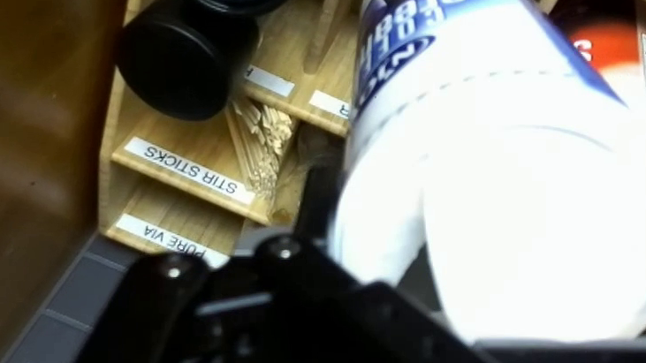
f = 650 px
[request] What's the depth to the blue container located at (448, 20)?
[reply] About 17.8 cm.
[request] how far past the surface at (428, 81) is the surface at (273, 151), depth-wise
[reply] The surface at (273, 151) is farther by 23.9 cm.
[request] How far is the surface at (416, 130) from where the picture was taken?
[reply] Maybe 13.9 cm.
[request] Measure how far the blue container located at (448, 20) and the surface at (428, 81) are from each other.
[reply] About 3.8 cm.
[request] Tell me the distance between the camera and the surface at (535, 136).
[reply] It's 13.3 cm away.
[request] Looking at this photo, what's the depth of the surface at (532, 46)?
[reply] It's 15.3 cm away.
[request] Work out whether the surface at (446, 61) or the surface at (96, 145) is the more distant one.
[reply] The surface at (96, 145), I'd say.
[request] Give me the direct distance from the surface at (535, 136) to the surface at (416, 130).
[reply] Around 2.5 cm, point to point.
